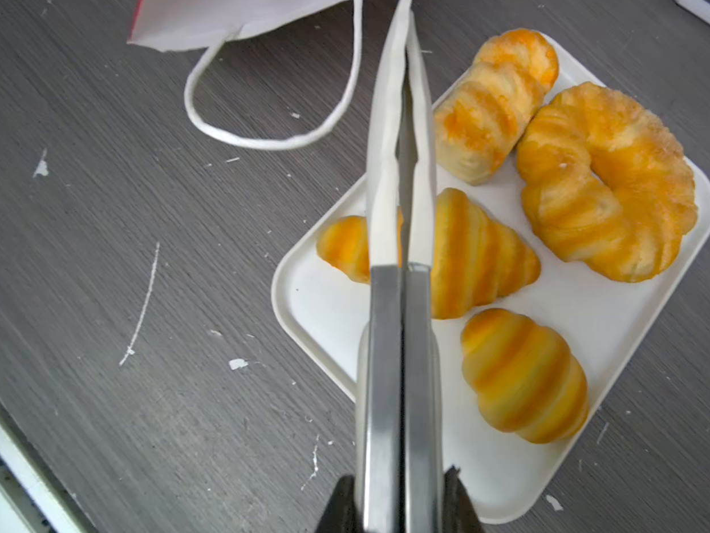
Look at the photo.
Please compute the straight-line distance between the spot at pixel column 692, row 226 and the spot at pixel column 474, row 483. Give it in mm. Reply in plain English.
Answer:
Around 230 millimeters.
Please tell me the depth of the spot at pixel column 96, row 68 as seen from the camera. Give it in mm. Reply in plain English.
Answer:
Roughly 316 millimeters.
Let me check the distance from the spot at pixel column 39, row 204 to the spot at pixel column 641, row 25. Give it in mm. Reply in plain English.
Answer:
My estimate is 510 millimeters.
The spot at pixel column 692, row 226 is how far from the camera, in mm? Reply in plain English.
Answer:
It's roughly 250 millimeters from the lens.
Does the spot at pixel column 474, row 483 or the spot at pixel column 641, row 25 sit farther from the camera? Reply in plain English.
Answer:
the spot at pixel column 641, row 25
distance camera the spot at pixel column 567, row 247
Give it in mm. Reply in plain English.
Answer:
It's 252 millimeters away.
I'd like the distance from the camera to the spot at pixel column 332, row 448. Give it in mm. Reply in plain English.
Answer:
Roughly 251 millimeters.
